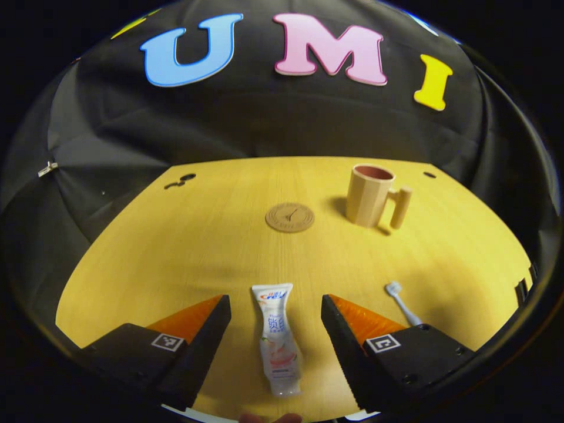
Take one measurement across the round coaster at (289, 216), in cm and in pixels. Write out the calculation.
Actual size ≈ 9.4 cm
Edges: (265, 217), (314, 217)
Size in the image = 314 - 265 = 49 px
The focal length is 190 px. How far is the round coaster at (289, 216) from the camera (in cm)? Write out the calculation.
Depth = focal length × actual size / size in the image = 190 × 9.4 / 49 = 36.4 cm
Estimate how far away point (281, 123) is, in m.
0.528
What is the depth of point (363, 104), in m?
0.459
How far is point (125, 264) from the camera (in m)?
0.252
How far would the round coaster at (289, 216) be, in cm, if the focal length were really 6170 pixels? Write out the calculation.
Depth = focal length × actual size / size in the image = 6170 × 9.4 / 49 = 1183.6 cm
